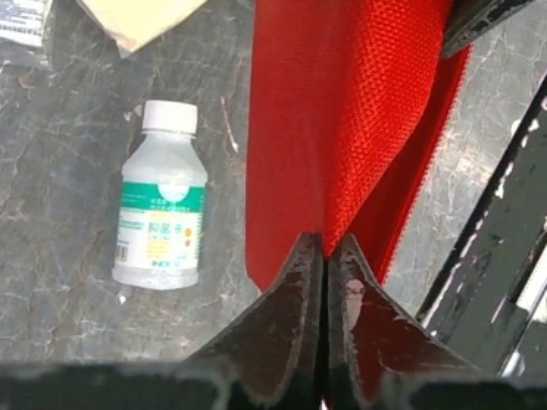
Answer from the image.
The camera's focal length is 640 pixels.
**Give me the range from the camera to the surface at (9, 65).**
0.376 meters.

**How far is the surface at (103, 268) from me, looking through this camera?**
0.383 meters.

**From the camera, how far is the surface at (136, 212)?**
0.342 meters.

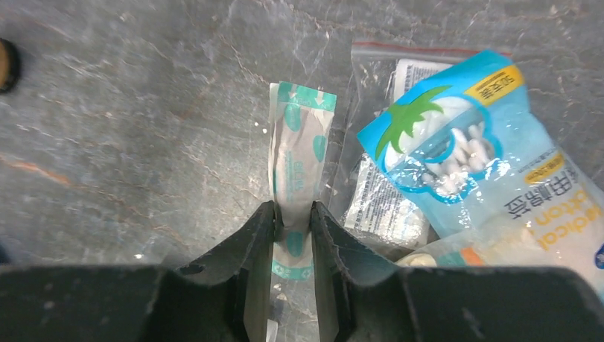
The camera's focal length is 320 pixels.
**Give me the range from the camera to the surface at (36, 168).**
0.248 meters.

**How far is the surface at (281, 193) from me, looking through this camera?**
0.142 meters.

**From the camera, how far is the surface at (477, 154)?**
0.165 meters.

